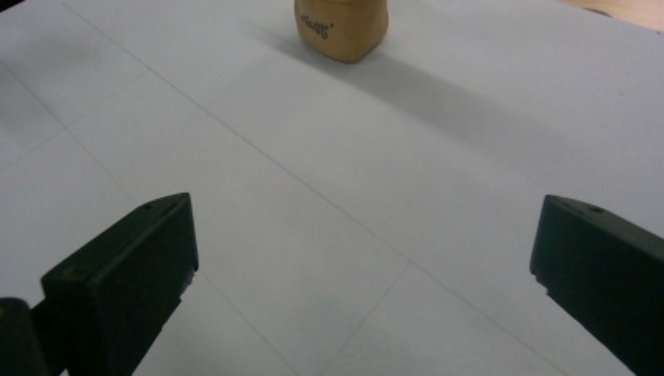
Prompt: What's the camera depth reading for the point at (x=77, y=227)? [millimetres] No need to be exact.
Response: Around 249 millimetres.

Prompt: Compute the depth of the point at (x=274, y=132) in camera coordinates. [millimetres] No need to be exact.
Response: Around 277 millimetres.

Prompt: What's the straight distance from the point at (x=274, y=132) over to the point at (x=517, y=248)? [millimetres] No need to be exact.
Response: Around 193 millimetres.

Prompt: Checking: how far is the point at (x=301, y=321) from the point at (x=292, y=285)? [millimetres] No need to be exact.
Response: Around 23 millimetres.

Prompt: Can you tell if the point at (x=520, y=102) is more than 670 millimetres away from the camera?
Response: No.

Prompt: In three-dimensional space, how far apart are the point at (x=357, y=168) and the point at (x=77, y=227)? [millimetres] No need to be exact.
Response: Around 211 millimetres.

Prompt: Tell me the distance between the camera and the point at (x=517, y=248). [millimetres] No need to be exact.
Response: Around 211 millimetres.

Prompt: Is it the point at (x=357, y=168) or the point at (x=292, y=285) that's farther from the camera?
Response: The point at (x=357, y=168).

